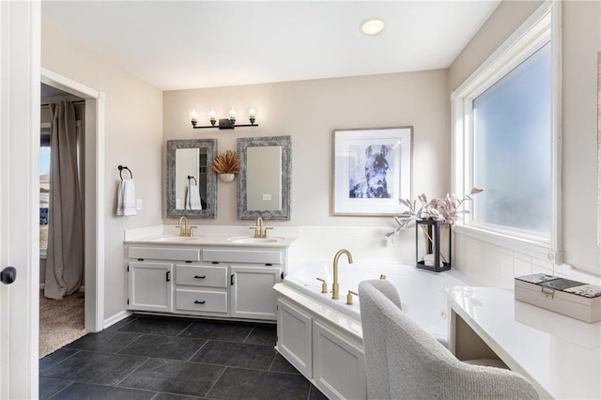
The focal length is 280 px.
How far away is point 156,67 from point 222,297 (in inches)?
93.9

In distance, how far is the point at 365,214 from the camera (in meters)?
2.95

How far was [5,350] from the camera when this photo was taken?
937 mm

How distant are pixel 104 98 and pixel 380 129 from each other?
2.71 m

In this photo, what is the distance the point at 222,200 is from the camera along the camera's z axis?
10.7 feet

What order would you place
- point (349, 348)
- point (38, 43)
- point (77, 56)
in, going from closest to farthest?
point (38, 43)
point (349, 348)
point (77, 56)

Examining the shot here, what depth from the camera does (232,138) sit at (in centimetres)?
326

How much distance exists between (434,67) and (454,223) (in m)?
1.55

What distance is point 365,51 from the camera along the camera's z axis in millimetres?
2469

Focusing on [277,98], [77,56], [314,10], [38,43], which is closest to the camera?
[38,43]

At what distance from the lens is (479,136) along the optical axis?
2.38m

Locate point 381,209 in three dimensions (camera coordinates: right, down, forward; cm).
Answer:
(86, 10, 292)

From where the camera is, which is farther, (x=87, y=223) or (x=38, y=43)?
(x=87, y=223)

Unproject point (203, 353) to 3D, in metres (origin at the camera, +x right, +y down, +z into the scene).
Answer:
(-0.77, 1.22, 2.21)

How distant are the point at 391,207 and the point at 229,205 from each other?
182 cm

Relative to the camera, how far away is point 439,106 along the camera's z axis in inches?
111

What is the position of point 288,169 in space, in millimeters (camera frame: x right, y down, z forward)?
(-131, -341, 3092)

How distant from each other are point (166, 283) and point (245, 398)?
1.52 m

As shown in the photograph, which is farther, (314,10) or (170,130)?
(170,130)

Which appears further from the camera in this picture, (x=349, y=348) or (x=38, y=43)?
(x=349, y=348)

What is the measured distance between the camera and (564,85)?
1.25m

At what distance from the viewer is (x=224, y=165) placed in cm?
316

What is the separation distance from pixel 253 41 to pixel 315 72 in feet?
2.62
